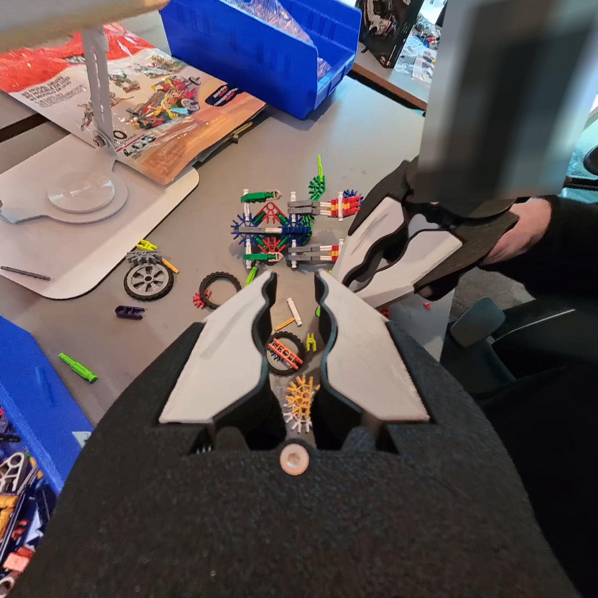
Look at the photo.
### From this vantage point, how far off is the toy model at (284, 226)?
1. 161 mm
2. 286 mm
2.

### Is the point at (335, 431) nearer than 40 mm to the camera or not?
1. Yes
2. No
2.

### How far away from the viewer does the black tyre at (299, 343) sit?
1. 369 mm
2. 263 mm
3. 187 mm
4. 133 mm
2.

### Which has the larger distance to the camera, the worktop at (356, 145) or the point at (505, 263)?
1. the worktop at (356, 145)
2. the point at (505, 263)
1.

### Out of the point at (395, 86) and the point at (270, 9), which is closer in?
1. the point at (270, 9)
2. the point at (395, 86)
1.

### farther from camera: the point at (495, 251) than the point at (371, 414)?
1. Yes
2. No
1.

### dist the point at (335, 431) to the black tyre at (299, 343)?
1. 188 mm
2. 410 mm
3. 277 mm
1.

